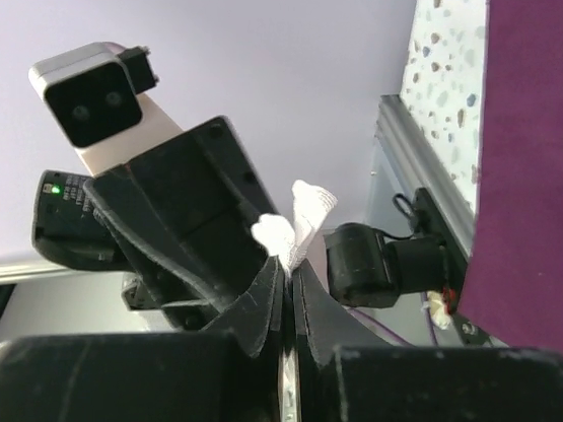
The actual distance between pixel x=140, y=40 and pixel x=424, y=10 is close to 0.358 meters.
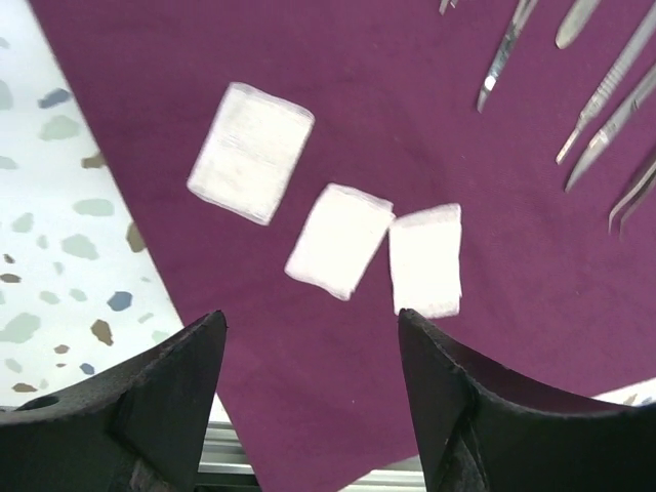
The actual distance between pixel x=147, y=316 and pixel x=303, y=369 is close to 0.111 meters.
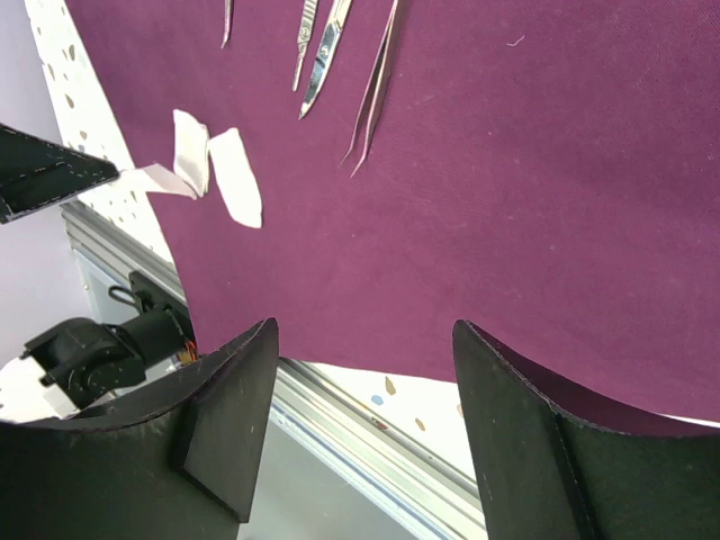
The actual distance between pixel x=132, y=65 and pixel x=21, y=331 is close to 0.529 meters.
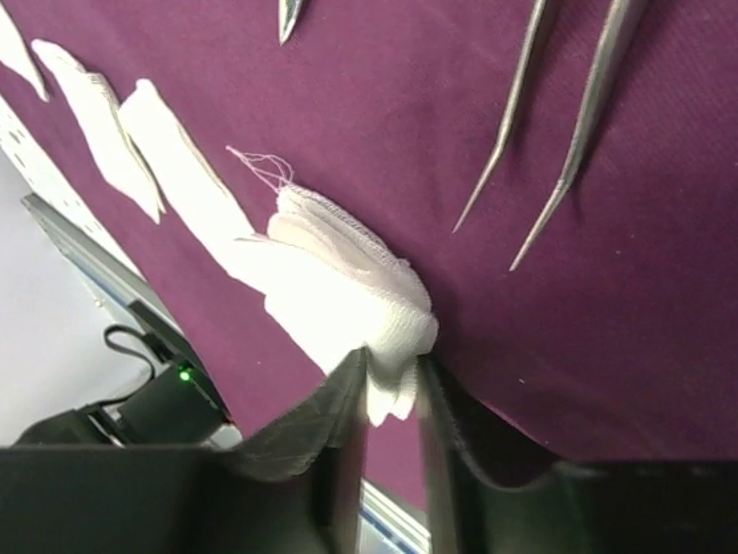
The actual distance between pixel x=231, y=9 and pixel x=462, y=429 is close to 0.093 meters.
